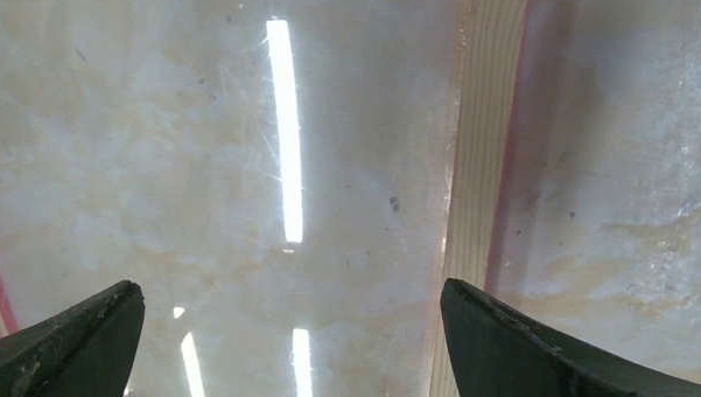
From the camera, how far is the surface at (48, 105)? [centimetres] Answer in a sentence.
In camera coordinates, the surface at (48, 105) has a depth of 24.2 centimetres.
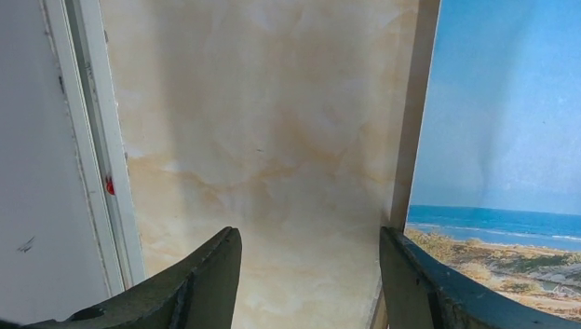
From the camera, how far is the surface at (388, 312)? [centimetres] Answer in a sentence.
In camera coordinates, the surface at (388, 312) has a depth of 13.0 centimetres.
